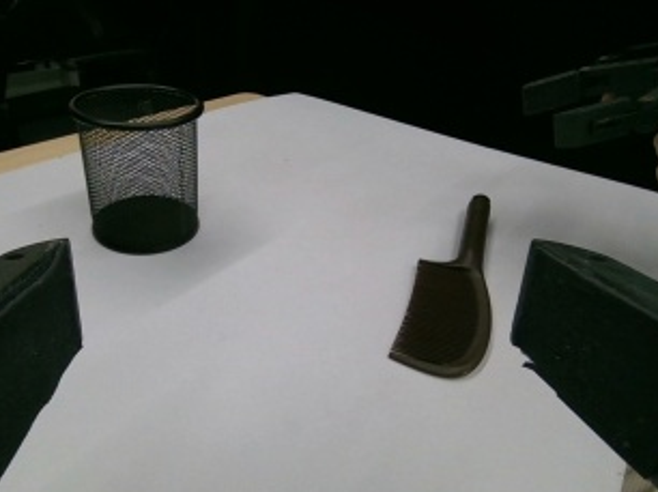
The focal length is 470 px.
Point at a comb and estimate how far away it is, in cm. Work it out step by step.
Pixel: (448, 312)
Opposite edges: (415, 272), (487, 294)
Size in pixels = √((487 − 415)² + (294 − 272)²) = 75 px
Actual size ≈ 4.9 cm
Distance = focal length × actual size / size in pixels = 470 × 4.9 / 75 = 30.7 cm
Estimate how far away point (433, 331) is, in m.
0.287
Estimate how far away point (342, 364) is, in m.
0.266
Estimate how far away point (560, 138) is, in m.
0.303
